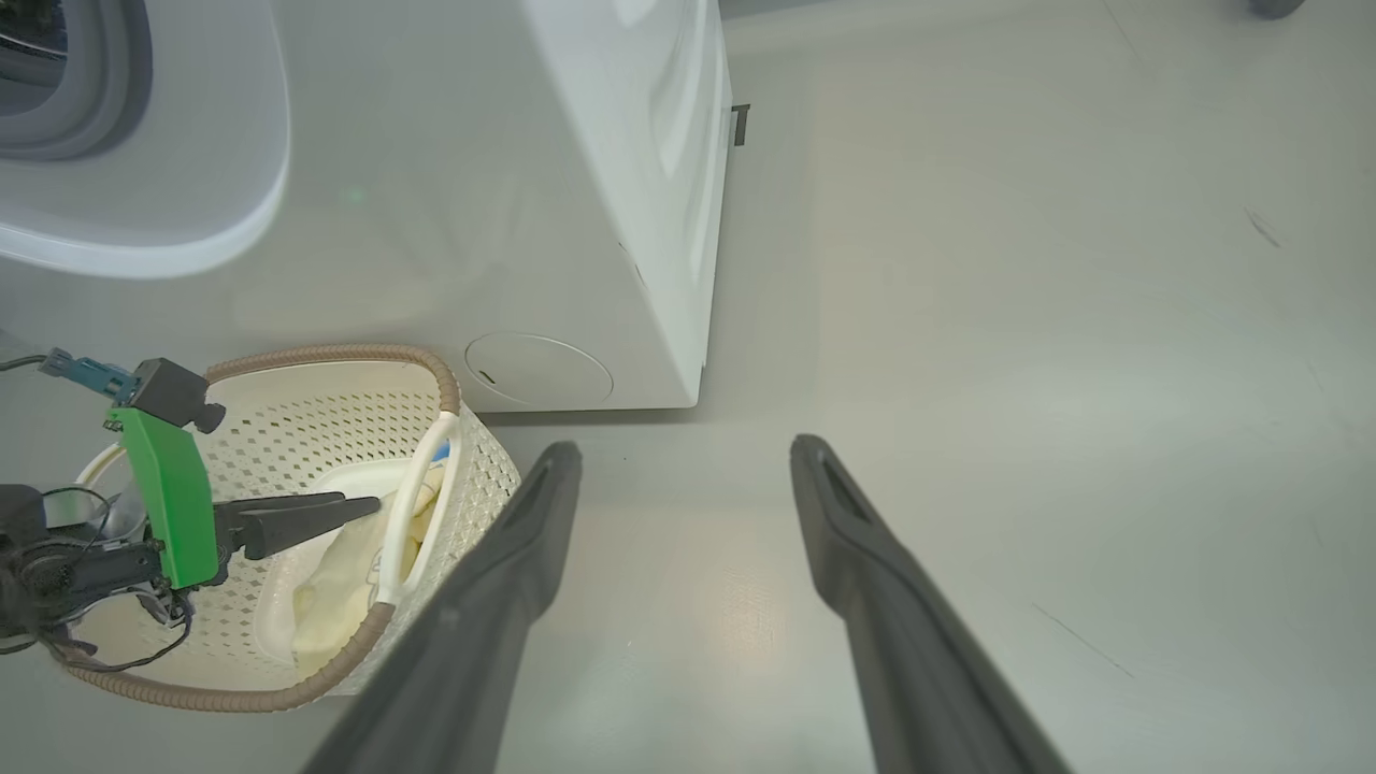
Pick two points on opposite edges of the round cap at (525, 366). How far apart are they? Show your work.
Real size: about 10.4 cm
Endpoints: (468, 347), (607, 395)
Size in the image = sqrt((607 - 468)^2 + (395 - 347)^2) = 147 px
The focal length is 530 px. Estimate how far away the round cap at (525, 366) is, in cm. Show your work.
Distance = focal length * real size / size in the image = 530 * 10.4 / 147 = 37.5 cm
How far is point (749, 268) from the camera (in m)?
0.502
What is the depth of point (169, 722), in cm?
42.4
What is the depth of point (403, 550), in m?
0.265
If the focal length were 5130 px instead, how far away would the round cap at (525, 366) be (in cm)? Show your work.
Distance = focal length * real size / size in the image = 5130 * 10.4 / 147 = 362.9 cm
